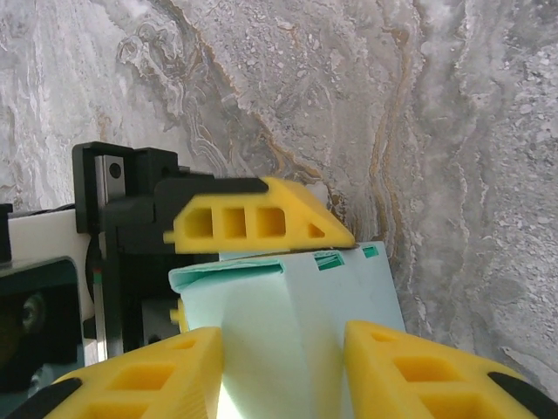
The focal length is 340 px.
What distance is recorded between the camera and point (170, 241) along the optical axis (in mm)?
118

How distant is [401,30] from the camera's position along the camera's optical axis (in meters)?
0.165

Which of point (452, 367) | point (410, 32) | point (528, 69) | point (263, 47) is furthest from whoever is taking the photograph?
point (263, 47)

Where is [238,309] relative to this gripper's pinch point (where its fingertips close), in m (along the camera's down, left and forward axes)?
(-0.008, 0.013, 0.002)

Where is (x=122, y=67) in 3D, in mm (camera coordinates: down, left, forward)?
(-119, 132, 283)

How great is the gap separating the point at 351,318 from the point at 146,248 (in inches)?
2.96

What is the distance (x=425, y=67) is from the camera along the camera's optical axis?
0.523 ft

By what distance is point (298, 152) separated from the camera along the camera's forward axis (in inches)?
7.66

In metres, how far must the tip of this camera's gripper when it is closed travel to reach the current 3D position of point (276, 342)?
0.003

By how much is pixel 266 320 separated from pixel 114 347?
68 mm

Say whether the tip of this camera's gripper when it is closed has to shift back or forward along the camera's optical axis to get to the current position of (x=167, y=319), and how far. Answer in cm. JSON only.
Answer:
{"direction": "forward", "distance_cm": 3.1}

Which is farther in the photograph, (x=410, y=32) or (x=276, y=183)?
(x=410, y=32)

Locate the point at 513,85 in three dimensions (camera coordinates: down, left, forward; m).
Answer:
(-0.052, -0.098, 0.141)

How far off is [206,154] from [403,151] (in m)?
0.130

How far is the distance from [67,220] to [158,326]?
0.183 ft

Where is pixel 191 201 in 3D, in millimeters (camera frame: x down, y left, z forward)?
(-3, 31, 117)

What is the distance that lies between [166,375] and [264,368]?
0.031m

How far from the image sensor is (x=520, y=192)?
5.50 inches

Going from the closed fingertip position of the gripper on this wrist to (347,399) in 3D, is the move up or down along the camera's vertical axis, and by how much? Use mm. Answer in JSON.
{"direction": "down", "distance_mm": 19}

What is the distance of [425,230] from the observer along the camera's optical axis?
15.9 cm

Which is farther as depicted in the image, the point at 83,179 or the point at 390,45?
the point at 390,45

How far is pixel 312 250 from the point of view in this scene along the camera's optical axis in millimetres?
117

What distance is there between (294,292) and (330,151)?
109 mm

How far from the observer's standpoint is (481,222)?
0.481ft

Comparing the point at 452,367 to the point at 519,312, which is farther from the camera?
the point at 519,312

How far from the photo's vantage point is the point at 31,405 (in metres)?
0.057

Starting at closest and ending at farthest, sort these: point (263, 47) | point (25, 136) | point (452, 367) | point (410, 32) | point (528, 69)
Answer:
point (452, 367), point (528, 69), point (410, 32), point (263, 47), point (25, 136)
